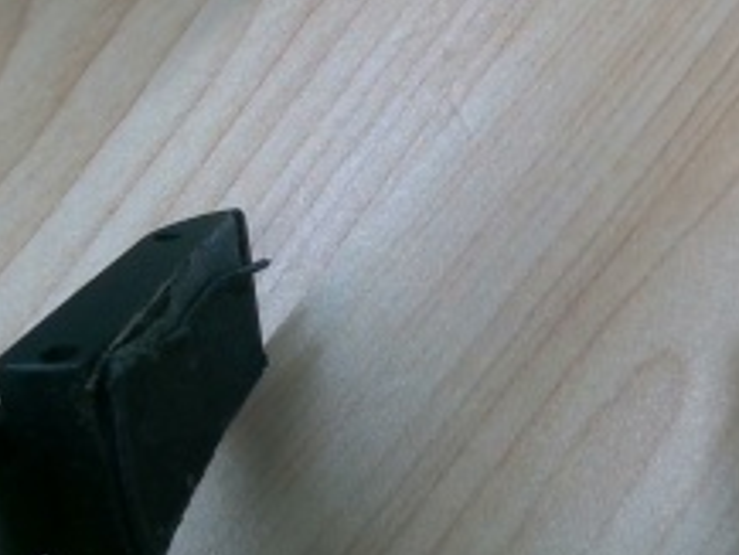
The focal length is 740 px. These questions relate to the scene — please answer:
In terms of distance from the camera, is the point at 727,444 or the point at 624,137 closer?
the point at 727,444

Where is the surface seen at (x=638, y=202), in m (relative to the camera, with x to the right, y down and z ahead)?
(0.041, -0.011, 0.107)

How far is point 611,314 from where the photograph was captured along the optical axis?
0.101 meters

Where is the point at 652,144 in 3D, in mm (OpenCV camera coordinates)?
(44, -21, 110)

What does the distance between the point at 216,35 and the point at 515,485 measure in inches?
3.51

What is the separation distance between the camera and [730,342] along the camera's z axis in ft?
0.315

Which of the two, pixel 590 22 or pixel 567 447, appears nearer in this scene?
pixel 567 447

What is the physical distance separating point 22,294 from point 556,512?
82mm

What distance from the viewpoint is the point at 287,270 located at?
11.1 centimetres

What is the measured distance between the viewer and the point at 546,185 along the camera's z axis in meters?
0.110

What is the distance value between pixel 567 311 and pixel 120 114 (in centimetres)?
7.8

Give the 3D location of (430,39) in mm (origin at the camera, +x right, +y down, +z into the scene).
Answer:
(11, -40, 125)

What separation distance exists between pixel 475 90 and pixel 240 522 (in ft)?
0.240

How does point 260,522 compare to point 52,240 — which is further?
point 52,240

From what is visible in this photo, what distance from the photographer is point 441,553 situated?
92 mm

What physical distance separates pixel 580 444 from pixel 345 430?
1.23 inches

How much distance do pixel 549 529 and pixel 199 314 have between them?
0.050m

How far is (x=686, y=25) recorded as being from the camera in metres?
0.119

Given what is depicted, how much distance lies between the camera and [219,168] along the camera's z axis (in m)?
0.120

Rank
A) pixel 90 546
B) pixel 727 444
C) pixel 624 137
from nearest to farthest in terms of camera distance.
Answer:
pixel 90 546, pixel 727 444, pixel 624 137

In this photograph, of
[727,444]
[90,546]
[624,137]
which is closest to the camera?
[90,546]

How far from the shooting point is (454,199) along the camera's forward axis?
0.366 feet

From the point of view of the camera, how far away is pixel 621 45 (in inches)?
4.68
